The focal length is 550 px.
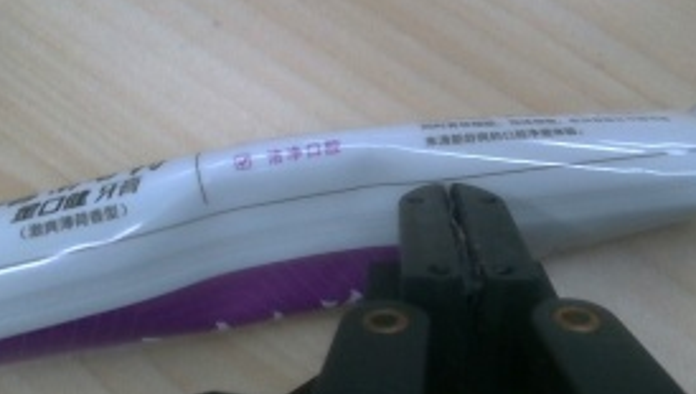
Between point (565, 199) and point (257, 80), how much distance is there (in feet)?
0.277

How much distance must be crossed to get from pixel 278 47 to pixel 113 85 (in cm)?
4.3

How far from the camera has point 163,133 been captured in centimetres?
14.2

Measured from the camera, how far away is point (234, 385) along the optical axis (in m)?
0.126

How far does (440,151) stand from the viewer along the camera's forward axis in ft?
0.318

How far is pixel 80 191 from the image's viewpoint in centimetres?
11.9

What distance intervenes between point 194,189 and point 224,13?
59mm

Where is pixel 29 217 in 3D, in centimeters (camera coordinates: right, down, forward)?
(-6.4, 0.4, 11.7)

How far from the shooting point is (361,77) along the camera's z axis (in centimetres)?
14.5

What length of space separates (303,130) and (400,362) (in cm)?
8.8

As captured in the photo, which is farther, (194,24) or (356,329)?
(194,24)

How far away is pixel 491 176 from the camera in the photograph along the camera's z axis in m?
0.097

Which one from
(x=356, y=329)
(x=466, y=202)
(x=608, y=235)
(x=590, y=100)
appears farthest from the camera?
(x=590, y=100)

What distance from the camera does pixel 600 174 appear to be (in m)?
0.114

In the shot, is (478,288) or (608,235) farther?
(608,235)

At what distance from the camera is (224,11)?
0.151m

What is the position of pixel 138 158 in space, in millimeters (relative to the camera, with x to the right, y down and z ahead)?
(-51, -9, 140)

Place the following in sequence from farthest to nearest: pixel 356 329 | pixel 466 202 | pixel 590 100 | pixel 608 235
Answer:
1. pixel 590 100
2. pixel 608 235
3. pixel 466 202
4. pixel 356 329

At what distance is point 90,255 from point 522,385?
0.280 ft

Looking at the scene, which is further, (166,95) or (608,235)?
(166,95)

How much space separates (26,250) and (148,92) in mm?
50

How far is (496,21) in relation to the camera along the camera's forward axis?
5.84 inches

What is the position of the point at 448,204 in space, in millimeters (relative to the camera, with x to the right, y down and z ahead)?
(17, 1, 94)
